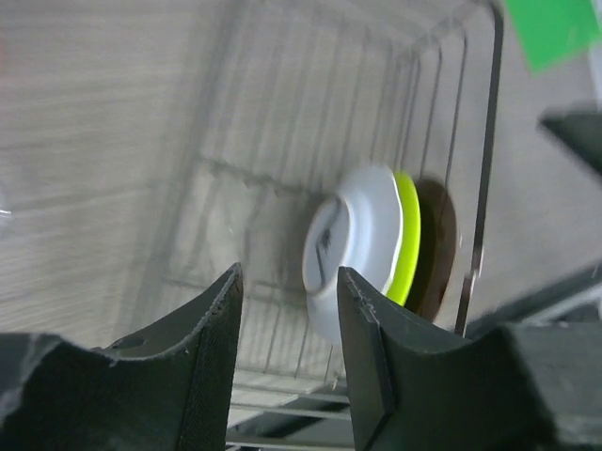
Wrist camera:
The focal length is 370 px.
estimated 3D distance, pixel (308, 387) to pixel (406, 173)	25.7 cm.
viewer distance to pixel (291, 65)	37.9 cm.
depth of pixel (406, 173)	42.7 cm.
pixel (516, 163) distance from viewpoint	50.2 cm.
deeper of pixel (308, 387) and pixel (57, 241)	Pixel (308, 387).
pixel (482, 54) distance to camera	49.1 cm.
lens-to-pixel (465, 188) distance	46.1 cm.
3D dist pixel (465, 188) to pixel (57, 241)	43.7 cm.
